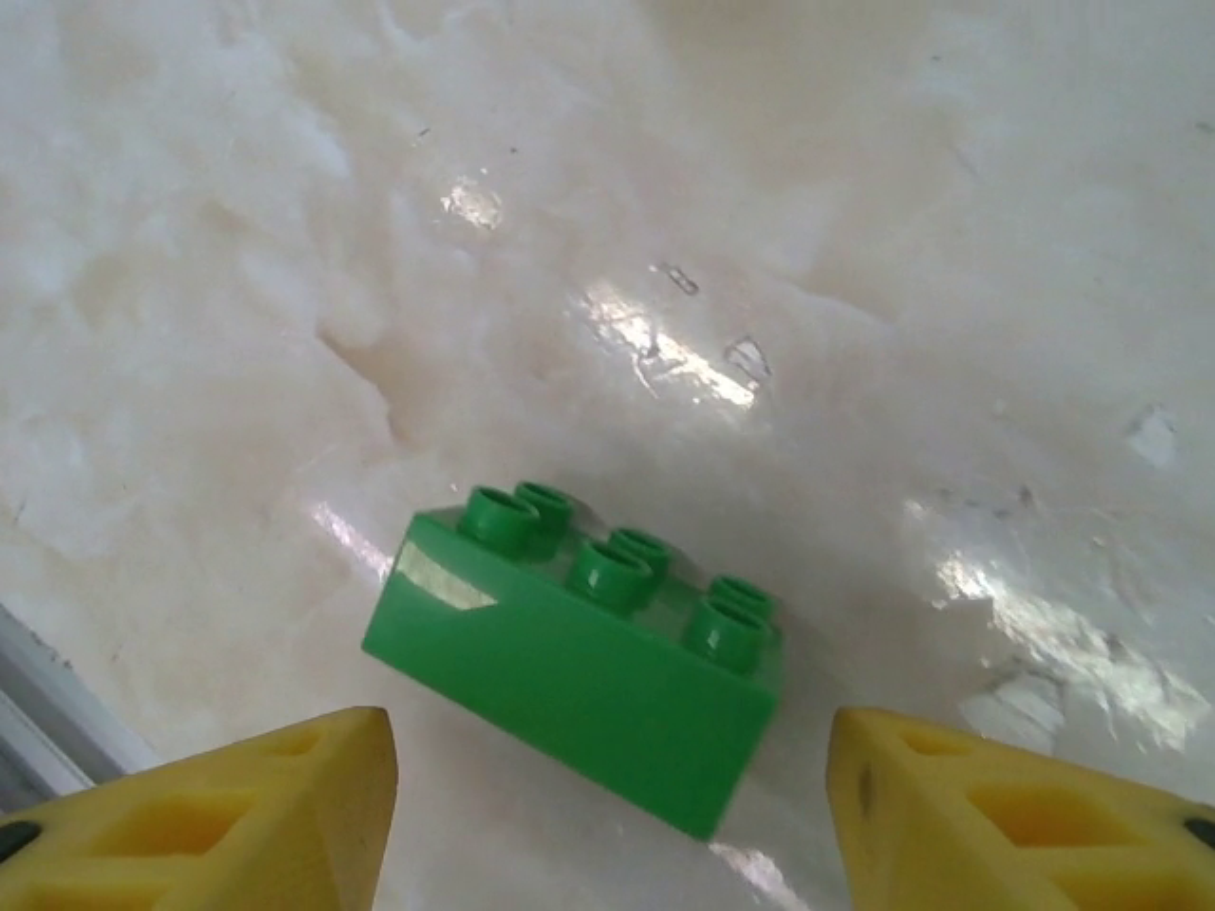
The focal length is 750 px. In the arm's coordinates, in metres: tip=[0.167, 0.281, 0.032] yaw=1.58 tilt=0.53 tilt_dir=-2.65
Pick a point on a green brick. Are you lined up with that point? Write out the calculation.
Green brick: pixel (572, 636)
Spot straight below the gripper: (612, 745)
Gap right in the image ≈ -0.002 m
Gap up in the image ≈ 0.016 m
Image right, in the arm's axes = (cos(yaw), sin(yaw)) = (cos(1.58), sin(1.58)) = (-0.009, 1.000)
Image up, in the arm's axes = (-sin(yaw), cos(yaw)) = (-1.000, -0.009)
Move = gap right × image right + gap up × image up = -0.002 × (-0.009, 1.000) + 0.016 × (-1.000, -0.009) = (-0.016, -0.002) m
Target = tip + move = (0.167, 0.281) + (-0.016, -0.002) = (0.151, 0.279) m
Distance to move = √((-0.016)² + (-0.002)²) = 0.016 m
Lined up (within 0.02 m)? 0.016 < 0.02, so yes
